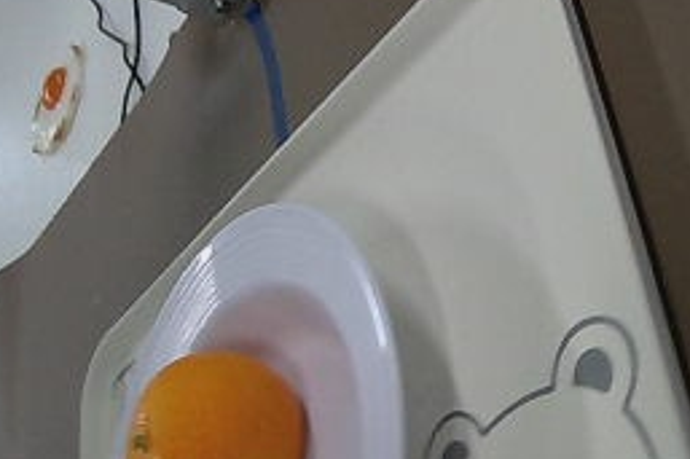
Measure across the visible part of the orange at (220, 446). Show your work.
True span ~ 6.8 cm
Endpoints: (127, 446), (304, 446)
Span in pixels = 304 - 127 = 177 px
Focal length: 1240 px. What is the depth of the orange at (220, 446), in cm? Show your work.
Distance = focal length * true span / span in pixels = 1240 * 6.8 / 177 = 47.6 cm
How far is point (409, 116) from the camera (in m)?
0.49
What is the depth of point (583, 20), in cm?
42.1
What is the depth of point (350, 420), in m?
0.48
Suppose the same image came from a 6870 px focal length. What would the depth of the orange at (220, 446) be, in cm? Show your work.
Distance = focal length * true span / span in pixels = 6870 * 6.8 / 177 = 263.9 cm
